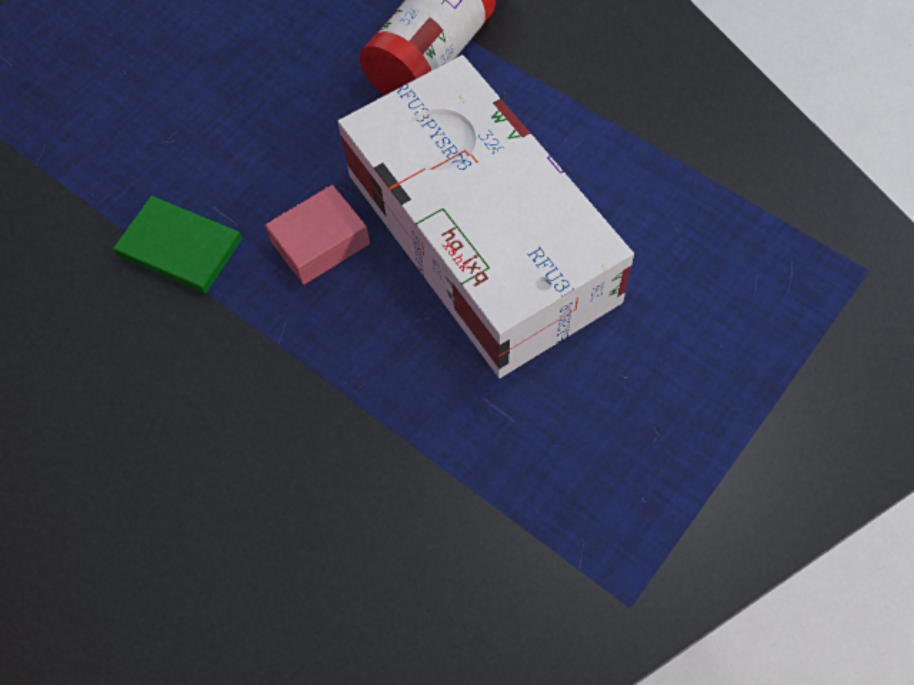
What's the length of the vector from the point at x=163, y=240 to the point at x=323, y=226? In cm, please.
10.6 centimeters
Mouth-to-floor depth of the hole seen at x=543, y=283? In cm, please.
0.3 centimeters
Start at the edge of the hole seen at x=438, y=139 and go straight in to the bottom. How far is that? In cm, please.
0.4 centimeters
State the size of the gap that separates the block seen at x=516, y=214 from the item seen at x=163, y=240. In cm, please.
8.3 centimeters
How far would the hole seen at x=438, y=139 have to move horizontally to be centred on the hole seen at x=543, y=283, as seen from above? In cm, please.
11.9 centimeters
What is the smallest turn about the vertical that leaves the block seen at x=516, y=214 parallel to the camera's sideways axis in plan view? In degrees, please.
57°
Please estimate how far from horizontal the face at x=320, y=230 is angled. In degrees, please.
0°
